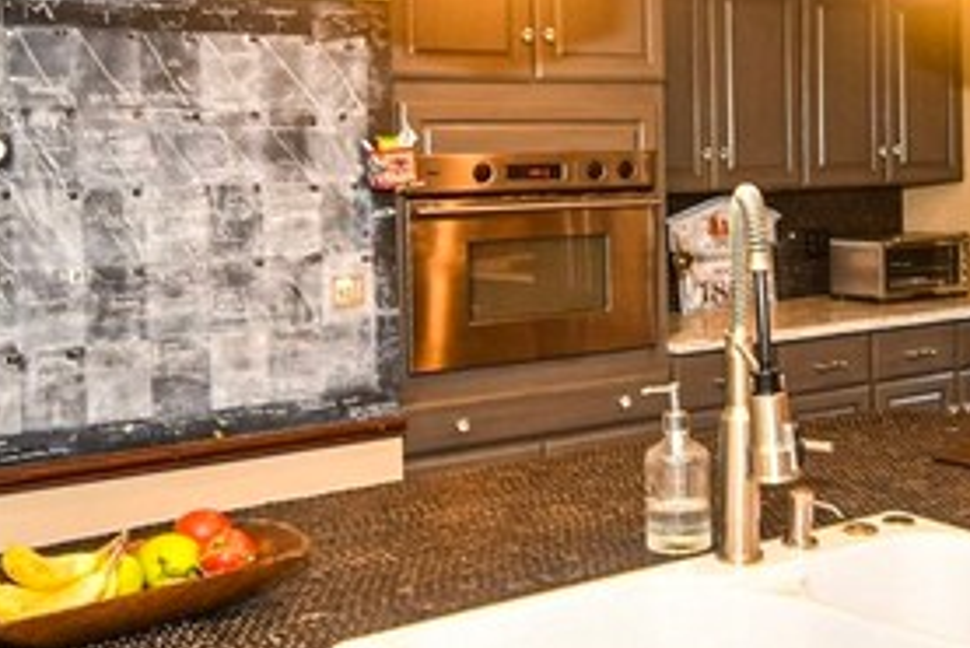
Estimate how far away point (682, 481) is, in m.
1.811
